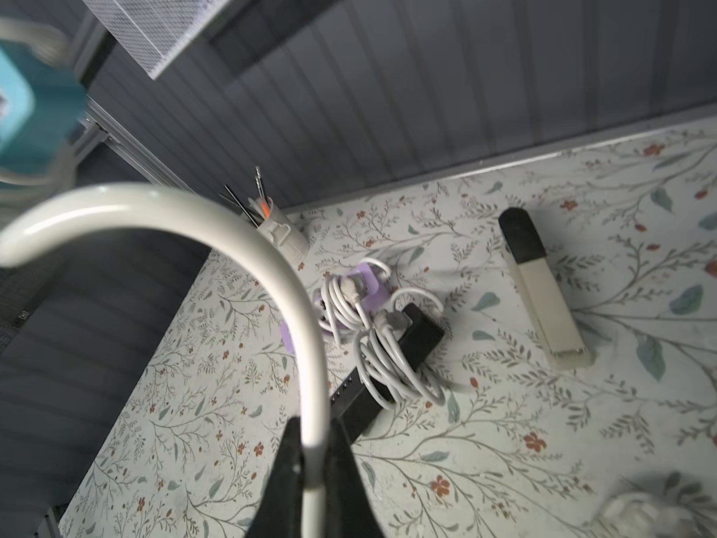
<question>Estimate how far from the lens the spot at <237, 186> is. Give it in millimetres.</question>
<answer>approx. 743 millimetres</answer>
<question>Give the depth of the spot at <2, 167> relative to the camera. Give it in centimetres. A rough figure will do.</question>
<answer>approx. 13 centimetres</answer>
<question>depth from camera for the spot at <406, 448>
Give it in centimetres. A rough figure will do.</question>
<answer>approx. 32 centimetres</answer>
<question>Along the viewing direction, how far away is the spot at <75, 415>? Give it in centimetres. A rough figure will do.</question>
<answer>approx. 61 centimetres</answer>
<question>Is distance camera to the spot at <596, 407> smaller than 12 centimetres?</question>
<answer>nope</answer>
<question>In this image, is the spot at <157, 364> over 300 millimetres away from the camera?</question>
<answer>yep</answer>
